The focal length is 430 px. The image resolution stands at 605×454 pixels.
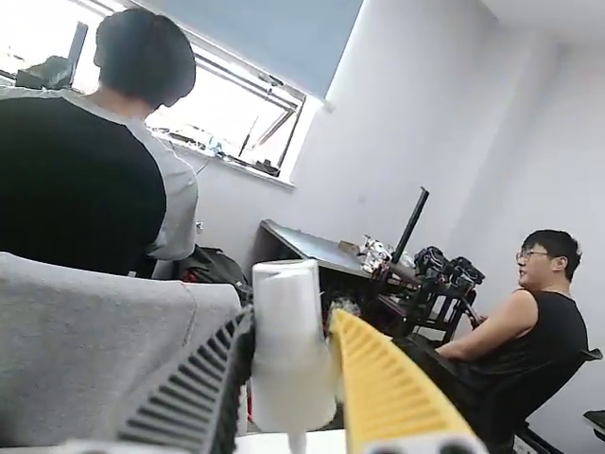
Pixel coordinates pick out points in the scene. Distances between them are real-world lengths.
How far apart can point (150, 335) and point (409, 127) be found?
2.51 metres

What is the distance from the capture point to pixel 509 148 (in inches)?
105.59

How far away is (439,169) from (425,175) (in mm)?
111

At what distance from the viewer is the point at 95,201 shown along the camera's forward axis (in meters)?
0.73

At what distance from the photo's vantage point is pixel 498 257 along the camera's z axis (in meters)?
2.58

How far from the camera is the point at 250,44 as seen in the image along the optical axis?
6.720 ft

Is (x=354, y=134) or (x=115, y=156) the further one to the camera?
(x=354, y=134)

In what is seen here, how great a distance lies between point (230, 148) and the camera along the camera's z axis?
2297 mm

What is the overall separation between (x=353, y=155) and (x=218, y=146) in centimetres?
82.5

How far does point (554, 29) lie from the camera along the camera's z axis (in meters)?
2.58

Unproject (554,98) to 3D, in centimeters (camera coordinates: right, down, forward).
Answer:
(148.4, -77.0, 253.9)

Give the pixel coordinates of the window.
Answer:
(202, 104)

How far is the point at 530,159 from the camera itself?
256.6 centimetres

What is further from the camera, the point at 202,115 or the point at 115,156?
the point at 202,115

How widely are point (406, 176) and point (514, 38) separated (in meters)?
1.11

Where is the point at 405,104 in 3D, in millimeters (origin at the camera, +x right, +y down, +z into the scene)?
(629, -774, 2666)

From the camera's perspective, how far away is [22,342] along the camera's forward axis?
0.42 meters

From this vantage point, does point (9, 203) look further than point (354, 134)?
No
